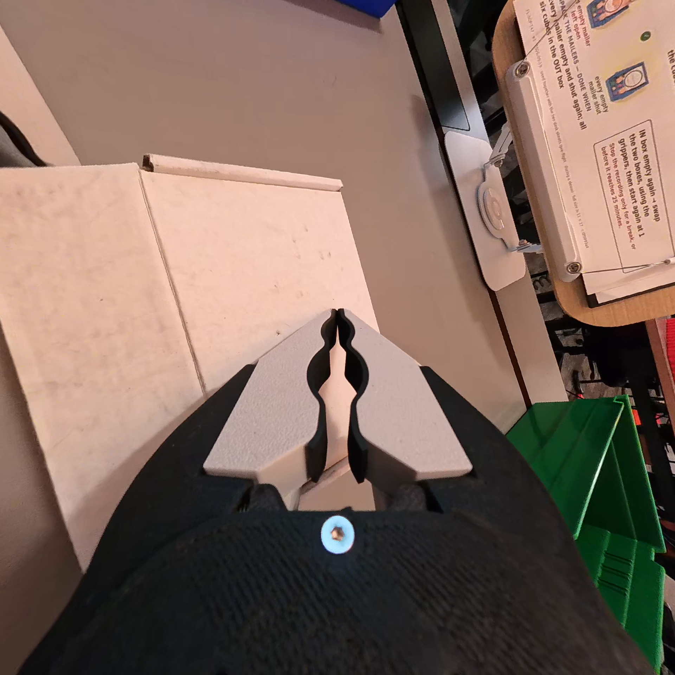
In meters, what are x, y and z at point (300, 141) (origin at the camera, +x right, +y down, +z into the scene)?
(-0.030, -0.157, 0.228)

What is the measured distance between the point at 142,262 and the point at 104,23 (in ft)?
0.52

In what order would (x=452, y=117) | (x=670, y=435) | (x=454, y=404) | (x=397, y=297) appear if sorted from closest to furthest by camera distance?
(x=454, y=404) → (x=397, y=297) → (x=452, y=117) → (x=670, y=435)

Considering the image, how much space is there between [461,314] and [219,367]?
30.2 cm

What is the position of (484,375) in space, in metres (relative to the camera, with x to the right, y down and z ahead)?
(0.184, 0.048, 0.355)

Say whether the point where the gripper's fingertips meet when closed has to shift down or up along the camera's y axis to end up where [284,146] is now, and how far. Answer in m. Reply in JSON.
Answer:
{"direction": "up", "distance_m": 0.133}

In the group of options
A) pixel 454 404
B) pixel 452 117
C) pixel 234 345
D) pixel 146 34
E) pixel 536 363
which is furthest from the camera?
pixel 536 363

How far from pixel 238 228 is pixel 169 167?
33mm

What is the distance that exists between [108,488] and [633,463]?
21.46 inches

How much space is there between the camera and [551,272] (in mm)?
309

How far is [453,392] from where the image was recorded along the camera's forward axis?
85 millimetres

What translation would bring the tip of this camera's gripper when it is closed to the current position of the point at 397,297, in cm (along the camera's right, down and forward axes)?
(5.8, -2.4, 12.1)

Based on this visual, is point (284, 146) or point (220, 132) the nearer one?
point (220, 132)

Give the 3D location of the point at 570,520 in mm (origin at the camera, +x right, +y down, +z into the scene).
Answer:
(166, 130, 202)

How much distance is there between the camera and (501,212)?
1.444 feet

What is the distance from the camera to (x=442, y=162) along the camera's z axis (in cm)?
36.5

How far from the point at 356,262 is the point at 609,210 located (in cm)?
28.1

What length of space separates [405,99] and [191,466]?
1.394ft

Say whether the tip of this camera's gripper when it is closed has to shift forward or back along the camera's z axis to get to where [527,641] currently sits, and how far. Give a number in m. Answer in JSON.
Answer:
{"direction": "back", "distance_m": 0.114}

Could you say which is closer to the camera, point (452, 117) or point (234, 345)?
point (234, 345)

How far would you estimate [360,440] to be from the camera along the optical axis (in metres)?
0.07

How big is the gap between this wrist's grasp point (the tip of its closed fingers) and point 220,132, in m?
0.15

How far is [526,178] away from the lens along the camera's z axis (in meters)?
0.30

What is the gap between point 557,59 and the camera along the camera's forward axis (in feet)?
0.85

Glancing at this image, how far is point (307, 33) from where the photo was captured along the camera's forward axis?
0.818 ft

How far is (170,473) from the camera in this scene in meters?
0.06
